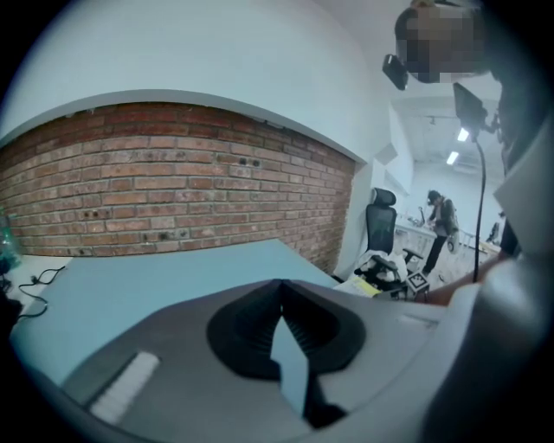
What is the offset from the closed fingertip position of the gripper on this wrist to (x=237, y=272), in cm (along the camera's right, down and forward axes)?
(-16.7, 16.2, 35.5)

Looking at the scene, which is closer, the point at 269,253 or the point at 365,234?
the point at 269,253

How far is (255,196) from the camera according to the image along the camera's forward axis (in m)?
0.687

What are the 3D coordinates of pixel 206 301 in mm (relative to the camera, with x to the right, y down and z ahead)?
(-44, 51, 65)

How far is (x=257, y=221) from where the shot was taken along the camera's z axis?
0.727 meters

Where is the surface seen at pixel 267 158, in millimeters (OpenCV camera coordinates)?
(-61, -313, 670)

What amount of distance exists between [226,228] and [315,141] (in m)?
0.807

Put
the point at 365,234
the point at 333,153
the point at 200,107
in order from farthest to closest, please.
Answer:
the point at 365,234
the point at 333,153
the point at 200,107

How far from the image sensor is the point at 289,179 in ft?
2.562

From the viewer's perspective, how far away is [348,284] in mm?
416

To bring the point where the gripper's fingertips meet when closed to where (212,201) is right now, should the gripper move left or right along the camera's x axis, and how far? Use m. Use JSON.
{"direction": "left", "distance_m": 0.318}

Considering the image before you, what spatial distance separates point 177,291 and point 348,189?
1.421m

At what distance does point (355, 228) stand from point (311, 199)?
0.683 metres

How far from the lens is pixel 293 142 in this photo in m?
0.730

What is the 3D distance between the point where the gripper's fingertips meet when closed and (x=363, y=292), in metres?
0.441

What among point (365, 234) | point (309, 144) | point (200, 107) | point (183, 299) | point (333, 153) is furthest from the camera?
point (365, 234)

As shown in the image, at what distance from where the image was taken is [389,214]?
3.693 feet

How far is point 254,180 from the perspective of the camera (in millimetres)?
662

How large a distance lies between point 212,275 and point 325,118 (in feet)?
3.234

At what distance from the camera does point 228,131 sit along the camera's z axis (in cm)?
52.5

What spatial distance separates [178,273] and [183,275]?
0.025m

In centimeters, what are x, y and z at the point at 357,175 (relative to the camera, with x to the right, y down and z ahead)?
(79.1, -41.8, 116.7)

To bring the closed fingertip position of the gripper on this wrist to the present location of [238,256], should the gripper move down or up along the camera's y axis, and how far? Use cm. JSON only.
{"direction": "down", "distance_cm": 13.2}

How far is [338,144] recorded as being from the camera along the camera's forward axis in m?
0.766

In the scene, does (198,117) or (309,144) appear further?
(309,144)

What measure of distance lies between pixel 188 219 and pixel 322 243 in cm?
104.0
